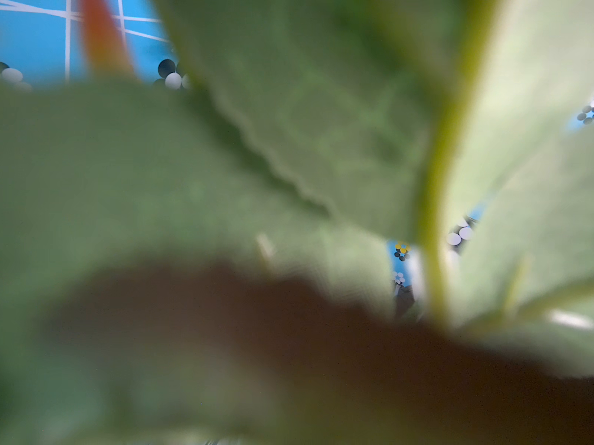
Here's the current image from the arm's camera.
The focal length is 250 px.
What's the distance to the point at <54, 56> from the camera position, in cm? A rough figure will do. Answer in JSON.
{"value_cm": 42}
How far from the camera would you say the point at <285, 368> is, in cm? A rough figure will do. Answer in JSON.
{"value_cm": 7}
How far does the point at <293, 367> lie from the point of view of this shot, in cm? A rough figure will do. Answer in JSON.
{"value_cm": 7}
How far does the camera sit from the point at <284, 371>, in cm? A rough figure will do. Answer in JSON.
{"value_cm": 7}
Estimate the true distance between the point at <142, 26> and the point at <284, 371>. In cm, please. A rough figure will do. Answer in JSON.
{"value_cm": 64}
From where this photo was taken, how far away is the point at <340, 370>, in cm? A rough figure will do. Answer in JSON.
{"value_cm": 7}
